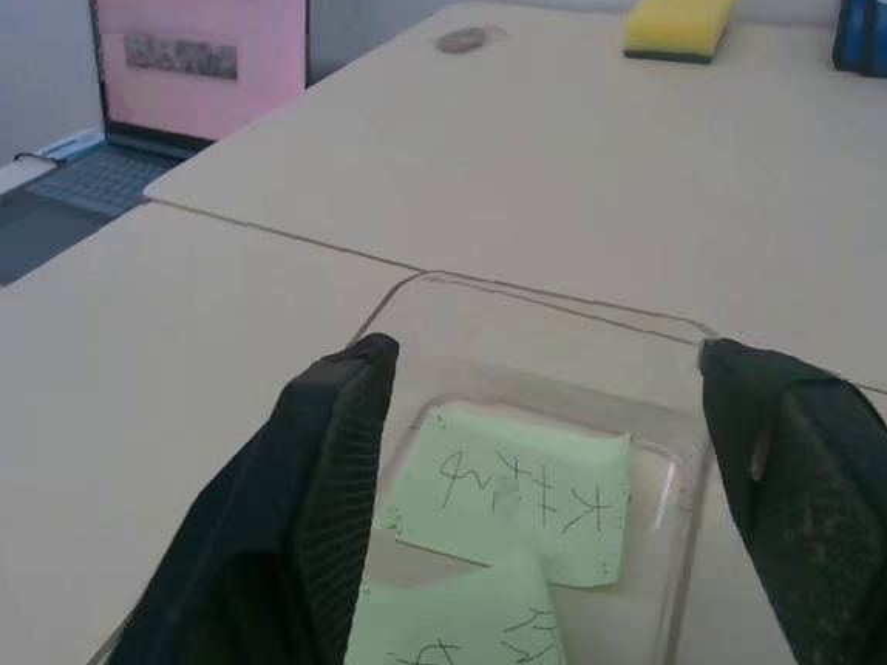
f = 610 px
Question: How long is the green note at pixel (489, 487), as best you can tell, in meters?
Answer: It measures roughly 0.084 metres.

